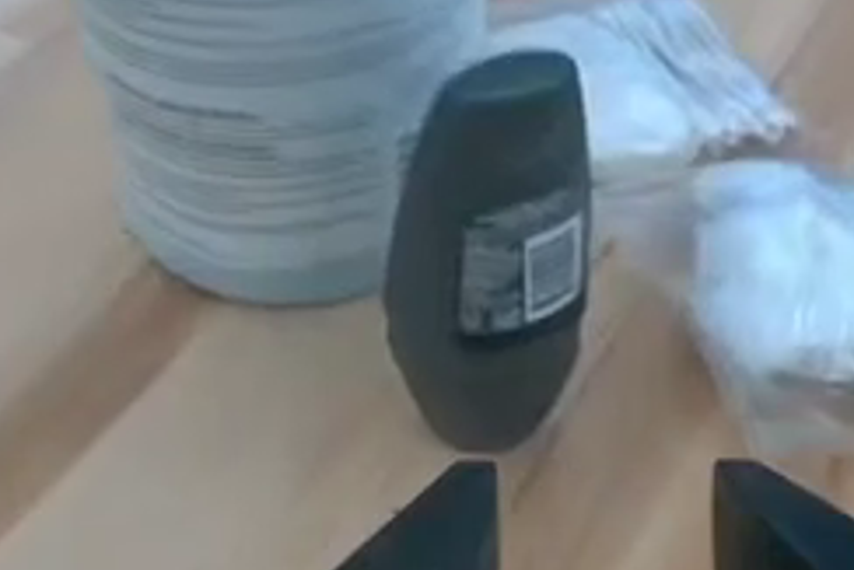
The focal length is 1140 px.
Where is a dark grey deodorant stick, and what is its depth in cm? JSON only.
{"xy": [491, 215], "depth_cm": 22.3}
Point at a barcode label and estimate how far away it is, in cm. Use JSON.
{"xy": [554, 250], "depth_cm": 23.5}
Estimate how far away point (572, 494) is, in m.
0.281
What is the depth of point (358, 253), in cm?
30.5
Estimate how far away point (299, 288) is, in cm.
30.9
